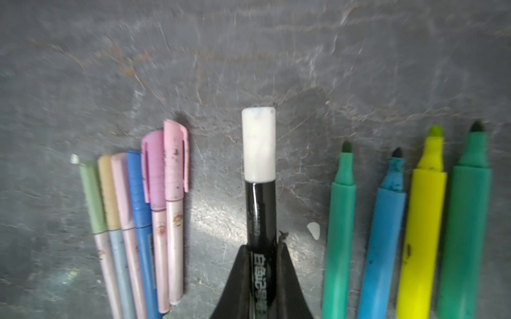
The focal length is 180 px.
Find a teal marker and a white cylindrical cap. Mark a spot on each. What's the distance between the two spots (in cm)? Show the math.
Teal marker: at (343, 186), depth ~ 11.6 cm
White cylindrical cap: at (258, 117), depth ~ 7.9 cm
Offset across the image ~ 6.4 cm
Depth offset = 11.6 - 7.9 = 3.7 cm
Distance = sqrt(offset across the image**2 + depth offset**2) = sqrt(6.4**2 + 3.7**2) = 7.4 cm
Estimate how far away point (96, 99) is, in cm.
16.1
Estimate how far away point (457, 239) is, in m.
0.107
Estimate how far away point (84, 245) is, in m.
0.169
